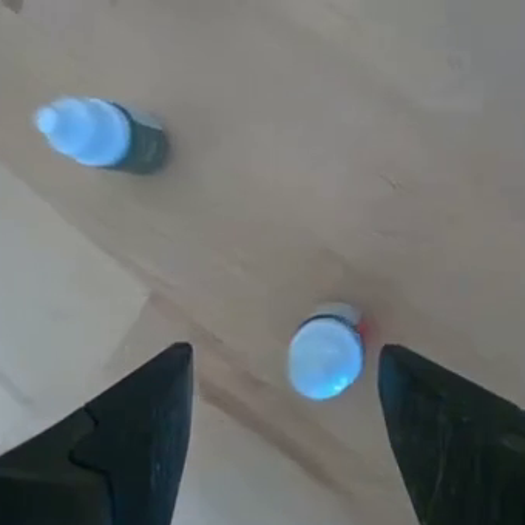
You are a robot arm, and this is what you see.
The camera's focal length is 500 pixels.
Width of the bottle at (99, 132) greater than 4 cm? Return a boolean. false
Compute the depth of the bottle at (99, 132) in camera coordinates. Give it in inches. 4.9 in
